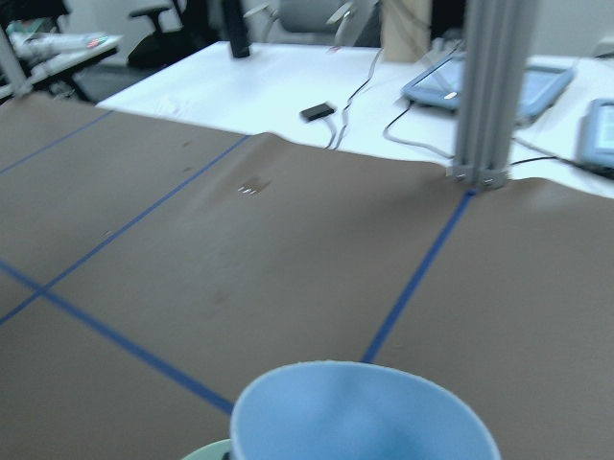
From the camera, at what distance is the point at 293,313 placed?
0.456m

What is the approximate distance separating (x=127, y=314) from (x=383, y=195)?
0.350 metres

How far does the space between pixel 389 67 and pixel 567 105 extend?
1.356ft

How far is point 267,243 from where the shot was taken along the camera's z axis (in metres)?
0.556

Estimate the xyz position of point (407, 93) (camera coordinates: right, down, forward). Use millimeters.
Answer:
(197, -267, 873)

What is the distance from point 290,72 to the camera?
1.144m

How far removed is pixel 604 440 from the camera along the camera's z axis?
316 mm

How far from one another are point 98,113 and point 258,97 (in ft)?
1.279

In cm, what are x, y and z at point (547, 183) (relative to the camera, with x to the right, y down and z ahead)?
(30.4, -5.7, 56.0)

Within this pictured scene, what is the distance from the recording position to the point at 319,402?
175 mm

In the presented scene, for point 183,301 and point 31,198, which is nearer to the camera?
point 183,301

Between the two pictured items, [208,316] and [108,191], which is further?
[108,191]

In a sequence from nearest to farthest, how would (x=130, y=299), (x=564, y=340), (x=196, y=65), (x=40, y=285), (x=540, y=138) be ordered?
(x=564, y=340) < (x=130, y=299) < (x=40, y=285) < (x=540, y=138) < (x=196, y=65)

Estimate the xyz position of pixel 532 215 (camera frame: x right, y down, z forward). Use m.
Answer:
(0.264, -0.016, 0.517)

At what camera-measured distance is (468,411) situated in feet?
0.532

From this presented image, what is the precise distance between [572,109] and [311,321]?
64.2cm

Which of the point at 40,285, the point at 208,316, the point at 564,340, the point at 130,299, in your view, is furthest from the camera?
the point at 40,285

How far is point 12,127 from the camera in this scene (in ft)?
3.537

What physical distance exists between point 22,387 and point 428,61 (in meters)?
0.982

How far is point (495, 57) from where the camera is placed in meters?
0.481

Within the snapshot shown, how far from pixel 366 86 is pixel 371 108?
0.118 meters

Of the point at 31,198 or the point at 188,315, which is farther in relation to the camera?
the point at 31,198

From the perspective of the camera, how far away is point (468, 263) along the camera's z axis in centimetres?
47.3
